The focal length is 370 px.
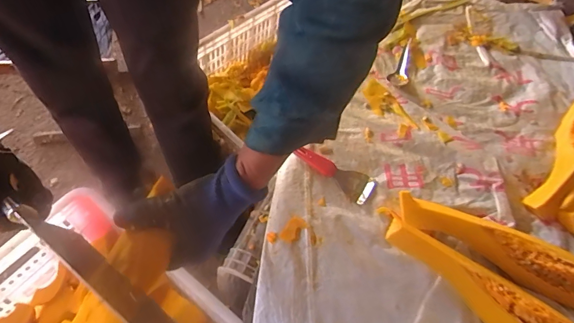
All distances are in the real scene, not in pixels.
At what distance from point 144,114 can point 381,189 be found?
0.845 m

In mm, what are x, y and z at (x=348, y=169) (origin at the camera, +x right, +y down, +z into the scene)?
(108, 14, 666)

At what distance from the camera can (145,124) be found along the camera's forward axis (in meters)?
1.119

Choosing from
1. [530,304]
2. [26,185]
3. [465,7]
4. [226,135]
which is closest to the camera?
[26,185]

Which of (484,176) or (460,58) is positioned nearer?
(484,176)

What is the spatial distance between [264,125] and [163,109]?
0.326 m

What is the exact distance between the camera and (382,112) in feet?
2.460

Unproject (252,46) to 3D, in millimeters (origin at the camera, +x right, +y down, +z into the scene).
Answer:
(-107, -346, 1086)

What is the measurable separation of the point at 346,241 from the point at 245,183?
0.309 meters

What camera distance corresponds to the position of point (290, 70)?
0.322 metres

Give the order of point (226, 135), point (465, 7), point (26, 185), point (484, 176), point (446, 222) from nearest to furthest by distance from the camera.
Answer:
point (26, 185)
point (446, 222)
point (484, 176)
point (226, 135)
point (465, 7)

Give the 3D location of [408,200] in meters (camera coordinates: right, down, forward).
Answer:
(0.194, 0.063, 0.614)

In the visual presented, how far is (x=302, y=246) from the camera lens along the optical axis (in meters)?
0.583

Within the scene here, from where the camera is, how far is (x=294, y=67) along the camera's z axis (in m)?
0.319

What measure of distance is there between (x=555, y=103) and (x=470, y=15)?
1.032 ft

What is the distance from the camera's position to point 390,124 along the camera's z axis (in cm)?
72.9

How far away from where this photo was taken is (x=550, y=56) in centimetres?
88.2

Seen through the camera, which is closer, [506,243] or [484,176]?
[506,243]

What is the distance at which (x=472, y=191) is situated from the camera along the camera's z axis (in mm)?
660

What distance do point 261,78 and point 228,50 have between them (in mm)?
120

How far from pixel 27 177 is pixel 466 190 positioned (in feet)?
2.131

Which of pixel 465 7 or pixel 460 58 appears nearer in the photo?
pixel 460 58

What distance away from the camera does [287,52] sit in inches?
12.85
